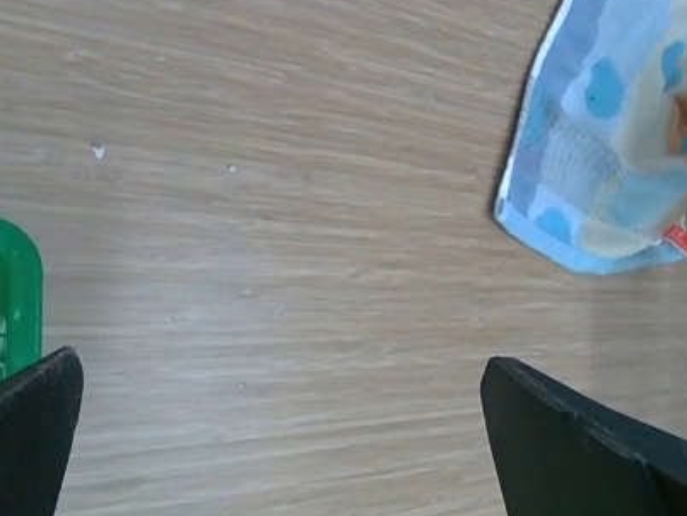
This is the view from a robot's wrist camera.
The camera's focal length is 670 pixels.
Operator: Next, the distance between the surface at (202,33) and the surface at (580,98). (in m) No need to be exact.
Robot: 0.28 m.
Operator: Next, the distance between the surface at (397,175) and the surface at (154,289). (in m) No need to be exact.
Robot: 0.16 m.
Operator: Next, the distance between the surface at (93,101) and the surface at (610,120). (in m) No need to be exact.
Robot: 0.37 m.
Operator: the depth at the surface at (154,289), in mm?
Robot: 309 mm.
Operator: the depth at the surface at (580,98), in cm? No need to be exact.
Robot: 48 cm.
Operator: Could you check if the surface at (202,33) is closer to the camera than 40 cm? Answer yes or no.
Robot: Yes.
